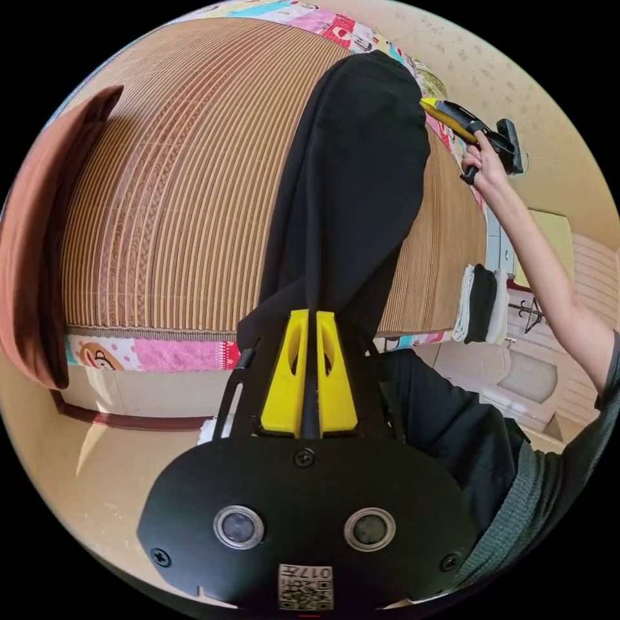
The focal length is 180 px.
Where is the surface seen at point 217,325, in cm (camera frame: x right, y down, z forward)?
(-11.8, 1.1, 20.5)

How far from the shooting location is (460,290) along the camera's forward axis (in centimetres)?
62.3

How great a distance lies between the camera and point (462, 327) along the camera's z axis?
0.630m

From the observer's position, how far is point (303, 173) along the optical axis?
192mm

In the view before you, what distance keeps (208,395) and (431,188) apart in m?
1.285

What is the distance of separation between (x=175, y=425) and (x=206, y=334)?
1.002 metres

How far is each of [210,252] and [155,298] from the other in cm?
8.4

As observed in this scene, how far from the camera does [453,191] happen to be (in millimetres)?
459

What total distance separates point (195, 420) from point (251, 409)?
1.134 m

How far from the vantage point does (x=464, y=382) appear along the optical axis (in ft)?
6.003

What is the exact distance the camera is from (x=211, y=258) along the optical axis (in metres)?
0.183

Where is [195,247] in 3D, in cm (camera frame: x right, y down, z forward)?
(-13.2, -7.8, 17.0)

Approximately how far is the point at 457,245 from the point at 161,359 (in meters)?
0.881

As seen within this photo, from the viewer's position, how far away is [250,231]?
0.199 meters

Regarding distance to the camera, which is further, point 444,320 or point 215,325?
point 444,320

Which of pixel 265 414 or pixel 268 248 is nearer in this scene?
pixel 265 414

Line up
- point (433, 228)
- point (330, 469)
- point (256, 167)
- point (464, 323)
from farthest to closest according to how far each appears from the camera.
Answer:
point (464, 323), point (433, 228), point (256, 167), point (330, 469)

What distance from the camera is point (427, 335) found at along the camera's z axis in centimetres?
45.1

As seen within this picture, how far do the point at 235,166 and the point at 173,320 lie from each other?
0.197 meters

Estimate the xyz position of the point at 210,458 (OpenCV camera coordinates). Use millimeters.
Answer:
(-33, 46, 42)

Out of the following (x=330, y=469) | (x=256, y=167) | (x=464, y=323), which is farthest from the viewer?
(x=464, y=323)

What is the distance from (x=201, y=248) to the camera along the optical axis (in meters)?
0.175
